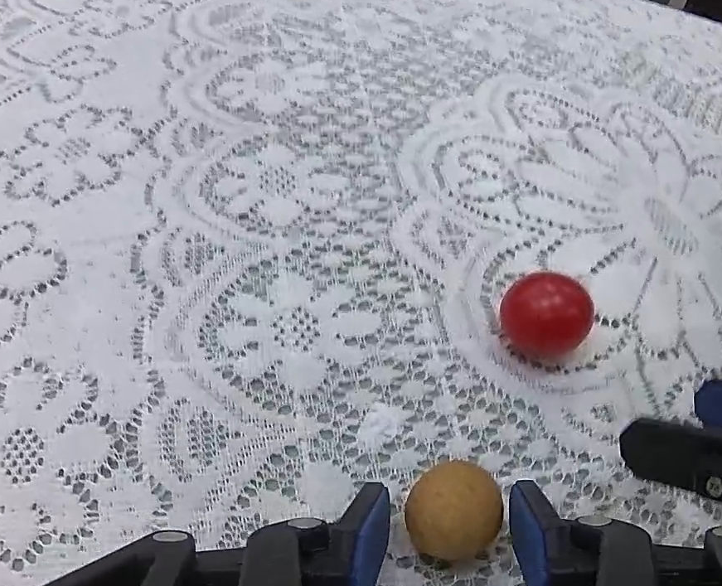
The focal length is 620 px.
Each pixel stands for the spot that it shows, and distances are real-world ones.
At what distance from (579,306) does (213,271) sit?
0.127m

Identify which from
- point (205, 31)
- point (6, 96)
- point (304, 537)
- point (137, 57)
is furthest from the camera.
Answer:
point (205, 31)

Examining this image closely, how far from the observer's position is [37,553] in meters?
0.145

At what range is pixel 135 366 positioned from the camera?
18.7 cm

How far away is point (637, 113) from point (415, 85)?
0.459ft

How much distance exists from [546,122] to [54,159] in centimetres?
24.3

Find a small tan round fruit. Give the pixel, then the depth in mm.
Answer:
(453, 510), 148 mm

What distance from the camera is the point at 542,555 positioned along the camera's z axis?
0.102 m

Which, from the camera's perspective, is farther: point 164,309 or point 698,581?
point 164,309

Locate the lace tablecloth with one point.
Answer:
(197, 210)

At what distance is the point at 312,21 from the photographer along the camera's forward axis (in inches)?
13.63

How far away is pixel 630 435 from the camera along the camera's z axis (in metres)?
0.154

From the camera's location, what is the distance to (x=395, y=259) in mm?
230

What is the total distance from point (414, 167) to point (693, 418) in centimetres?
15.6

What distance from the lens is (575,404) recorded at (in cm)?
19.8

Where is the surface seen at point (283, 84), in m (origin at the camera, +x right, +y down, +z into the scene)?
(-0.040, -0.104, 0.297)

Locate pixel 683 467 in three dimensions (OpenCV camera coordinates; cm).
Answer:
(8.3, 4.5, 13.9)

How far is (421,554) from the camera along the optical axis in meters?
0.160

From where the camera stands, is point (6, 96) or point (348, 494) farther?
point (6, 96)
